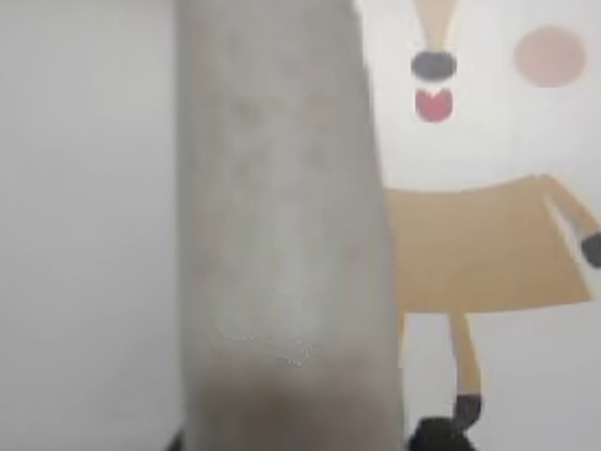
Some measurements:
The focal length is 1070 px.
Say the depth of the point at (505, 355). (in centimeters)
19.8 centimeters.

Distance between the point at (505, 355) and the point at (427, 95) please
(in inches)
Estimated: 2.0 inches.

